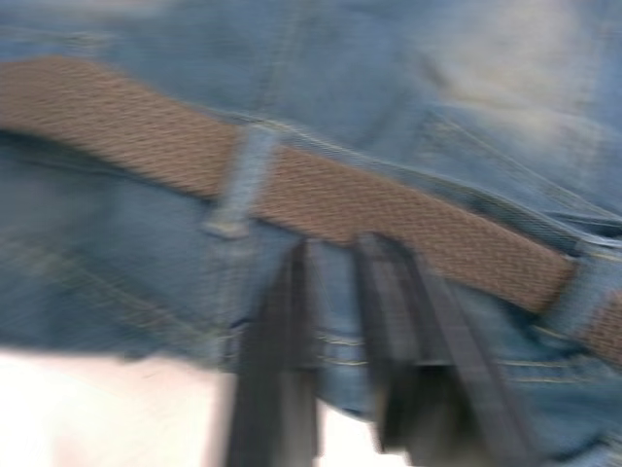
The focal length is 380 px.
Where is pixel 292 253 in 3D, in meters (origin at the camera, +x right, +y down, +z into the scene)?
(-0.004, 0.005, 0.089)

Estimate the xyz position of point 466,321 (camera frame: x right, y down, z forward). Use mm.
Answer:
(27, 16, 66)

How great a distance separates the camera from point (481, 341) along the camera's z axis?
0.06 meters

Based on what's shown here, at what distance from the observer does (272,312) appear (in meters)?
0.07

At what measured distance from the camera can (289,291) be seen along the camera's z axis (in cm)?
7.4

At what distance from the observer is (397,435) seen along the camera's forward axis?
0.217 feet

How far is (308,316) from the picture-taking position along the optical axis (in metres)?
0.07

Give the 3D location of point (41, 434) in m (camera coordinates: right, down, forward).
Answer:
(-0.113, 0.085, 0.158)

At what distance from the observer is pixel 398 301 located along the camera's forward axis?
69 millimetres

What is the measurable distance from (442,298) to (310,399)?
3.0 centimetres

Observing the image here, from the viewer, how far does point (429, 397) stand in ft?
0.20

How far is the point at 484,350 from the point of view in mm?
62

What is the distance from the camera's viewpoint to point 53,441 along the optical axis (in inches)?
6.25

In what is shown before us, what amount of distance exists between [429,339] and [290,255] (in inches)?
1.46
